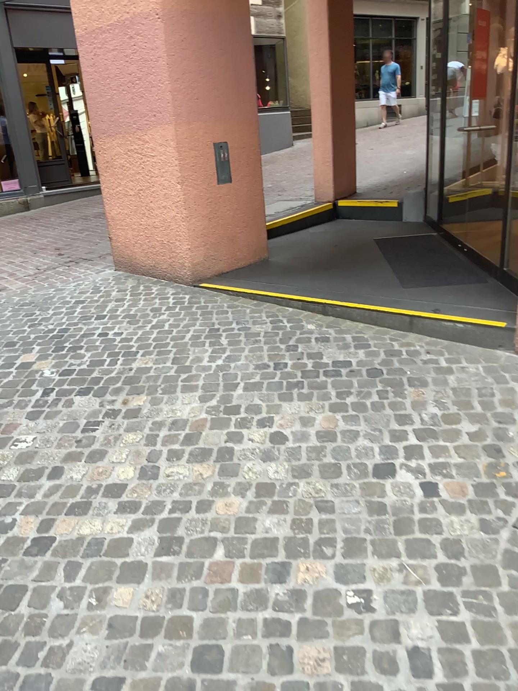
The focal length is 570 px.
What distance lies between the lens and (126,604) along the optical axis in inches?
71.3

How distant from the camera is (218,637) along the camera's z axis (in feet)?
5.51

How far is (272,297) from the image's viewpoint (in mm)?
4000

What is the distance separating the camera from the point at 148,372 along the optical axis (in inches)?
126

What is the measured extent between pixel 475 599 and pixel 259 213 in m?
3.74

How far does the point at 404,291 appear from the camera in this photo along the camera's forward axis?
148 inches

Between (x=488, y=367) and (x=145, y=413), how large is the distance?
1.75m

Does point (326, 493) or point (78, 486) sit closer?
point (326, 493)

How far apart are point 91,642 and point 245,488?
2.54ft

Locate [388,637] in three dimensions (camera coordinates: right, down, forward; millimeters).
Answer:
(370, 847, 1626)

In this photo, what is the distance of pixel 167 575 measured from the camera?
190 centimetres

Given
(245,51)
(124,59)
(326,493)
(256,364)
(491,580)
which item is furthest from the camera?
(245,51)

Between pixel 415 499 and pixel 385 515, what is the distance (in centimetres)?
14

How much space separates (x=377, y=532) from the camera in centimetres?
198

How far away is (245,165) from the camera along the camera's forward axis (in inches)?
183

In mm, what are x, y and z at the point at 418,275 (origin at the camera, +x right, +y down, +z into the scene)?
(1145, -447, 4098)

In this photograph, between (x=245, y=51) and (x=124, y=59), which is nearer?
(x=124, y=59)

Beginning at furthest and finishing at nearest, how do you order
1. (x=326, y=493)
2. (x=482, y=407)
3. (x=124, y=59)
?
(x=124, y=59) > (x=482, y=407) > (x=326, y=493)

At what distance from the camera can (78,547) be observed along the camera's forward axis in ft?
6.74

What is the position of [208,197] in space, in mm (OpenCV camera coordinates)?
(-388, -1091, 4445)

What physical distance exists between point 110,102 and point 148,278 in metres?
1.37

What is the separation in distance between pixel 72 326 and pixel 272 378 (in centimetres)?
160

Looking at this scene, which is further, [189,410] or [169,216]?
[169,216]
